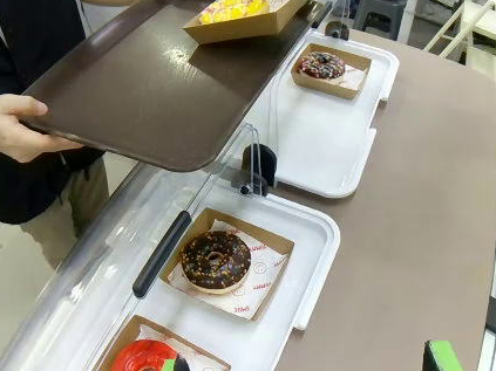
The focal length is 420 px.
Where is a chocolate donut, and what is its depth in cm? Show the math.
Location: (216, 260)
Edges: (181, 262), (250, 262)
Size in the image = 250 - 181 = 69 px
Actual size ≈ 9.3 cm
Distance = focal length · actual size / size in the image = 420 · 9.3 / 69 = 56.6 cm
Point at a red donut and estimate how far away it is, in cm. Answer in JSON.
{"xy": [145, 354], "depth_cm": 48.6}
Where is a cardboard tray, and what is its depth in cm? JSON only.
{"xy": [357, 61], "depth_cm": 85.3}
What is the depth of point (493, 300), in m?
0.72
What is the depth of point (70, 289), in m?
0.53
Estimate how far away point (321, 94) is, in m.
0.80
